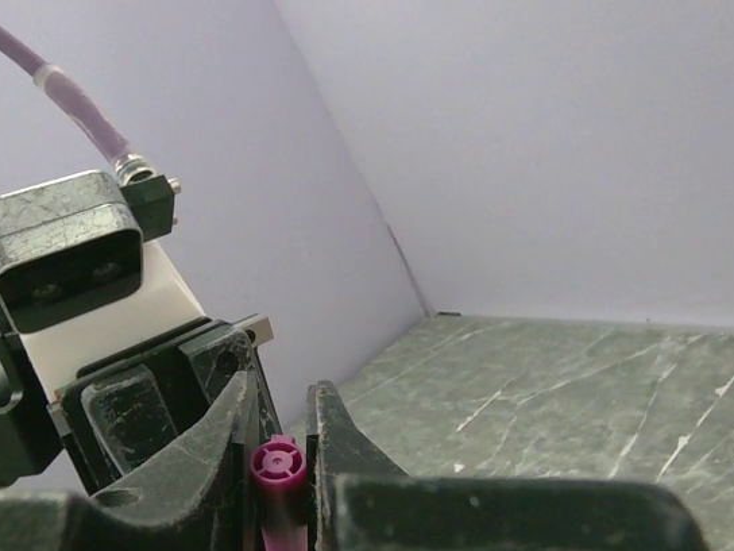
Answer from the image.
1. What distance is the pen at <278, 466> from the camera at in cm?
11.2 centimetres
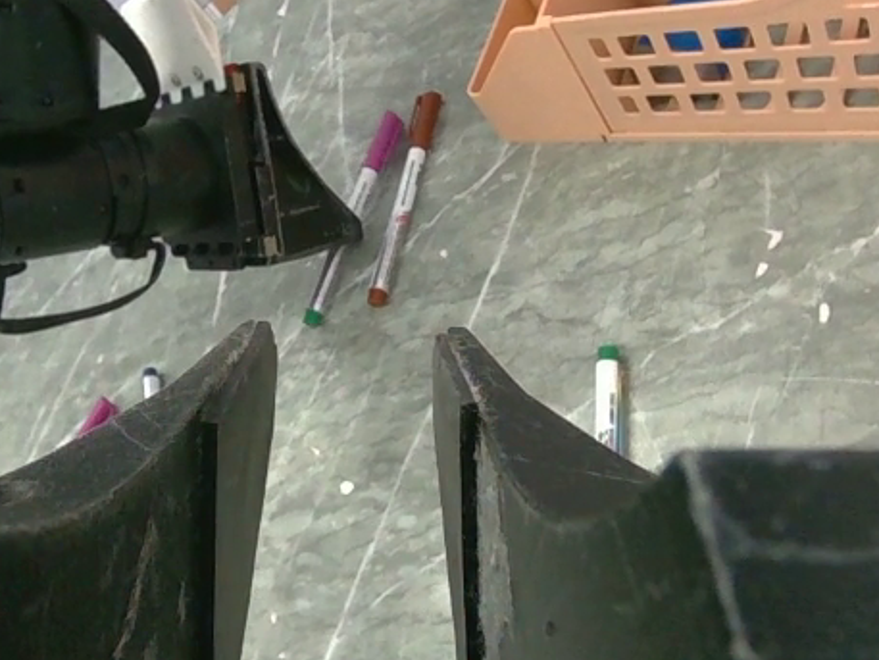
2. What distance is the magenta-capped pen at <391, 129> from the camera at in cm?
50.8 centimetres
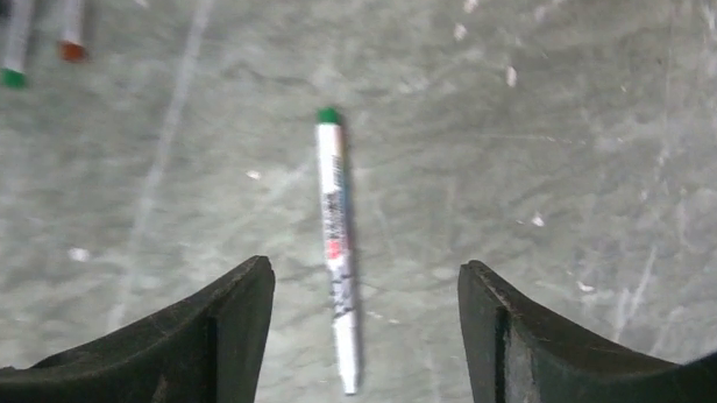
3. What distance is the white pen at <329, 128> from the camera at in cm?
23.1 centimetres
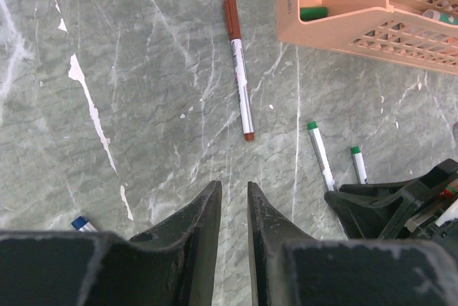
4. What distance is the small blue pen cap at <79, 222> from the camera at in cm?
21.3 centimetres
